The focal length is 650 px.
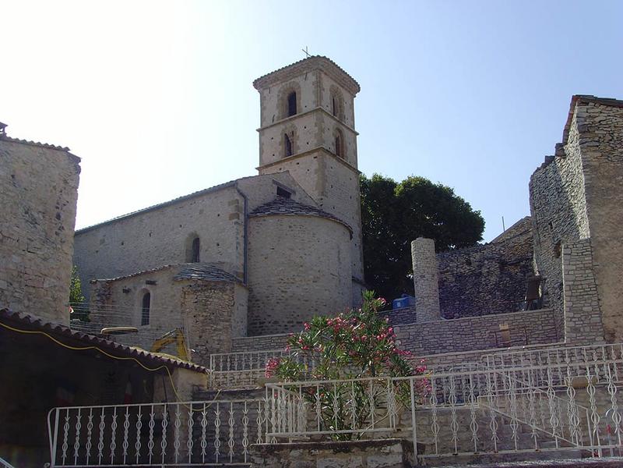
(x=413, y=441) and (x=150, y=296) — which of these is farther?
(x=150, y=296)

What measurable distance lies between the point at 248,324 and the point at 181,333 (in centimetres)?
474

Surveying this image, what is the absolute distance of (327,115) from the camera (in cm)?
3353

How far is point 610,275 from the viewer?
16.4m

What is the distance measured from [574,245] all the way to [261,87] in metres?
23.0

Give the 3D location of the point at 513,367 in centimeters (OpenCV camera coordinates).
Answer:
(304, 201, 983)

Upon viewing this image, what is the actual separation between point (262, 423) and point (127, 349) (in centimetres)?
304

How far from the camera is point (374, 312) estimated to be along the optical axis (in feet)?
37.1

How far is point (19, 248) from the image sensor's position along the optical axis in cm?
1509

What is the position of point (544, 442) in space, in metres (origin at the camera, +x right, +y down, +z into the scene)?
(3.74, 3.34, 10.47)

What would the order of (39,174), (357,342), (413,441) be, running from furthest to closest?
(39,174) → (357,342) → (413,441)

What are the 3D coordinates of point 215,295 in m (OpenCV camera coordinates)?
(-3.02, 1.92, 20.47)

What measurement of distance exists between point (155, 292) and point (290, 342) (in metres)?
12.5

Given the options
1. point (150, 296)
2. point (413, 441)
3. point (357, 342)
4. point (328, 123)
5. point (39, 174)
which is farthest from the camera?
point (328, 123)

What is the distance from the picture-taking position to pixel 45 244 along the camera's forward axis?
15.8m

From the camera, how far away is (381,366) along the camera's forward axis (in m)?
10.6

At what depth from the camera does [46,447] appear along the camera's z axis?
12.1 meters

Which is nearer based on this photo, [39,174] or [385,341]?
[385,341]

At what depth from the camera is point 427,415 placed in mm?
11180

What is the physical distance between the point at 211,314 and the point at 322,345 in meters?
10.2

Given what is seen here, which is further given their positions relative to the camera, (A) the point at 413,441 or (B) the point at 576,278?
(B) the point at 576,278

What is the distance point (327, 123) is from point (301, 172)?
3.15 metres

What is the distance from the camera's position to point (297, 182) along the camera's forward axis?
104 ft
